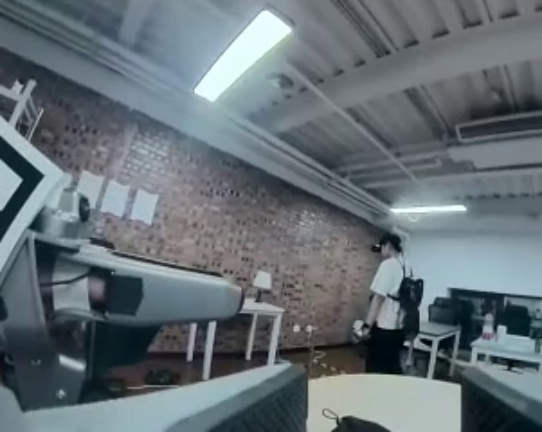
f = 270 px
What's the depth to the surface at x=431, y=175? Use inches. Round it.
110 inches
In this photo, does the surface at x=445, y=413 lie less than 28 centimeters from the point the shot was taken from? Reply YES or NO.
NO
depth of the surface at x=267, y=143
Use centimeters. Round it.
296 centimeters
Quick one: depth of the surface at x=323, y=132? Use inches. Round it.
124 inches
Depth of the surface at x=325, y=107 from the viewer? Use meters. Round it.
2.33 meters
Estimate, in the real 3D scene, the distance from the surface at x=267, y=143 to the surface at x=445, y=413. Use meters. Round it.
2.79 meters
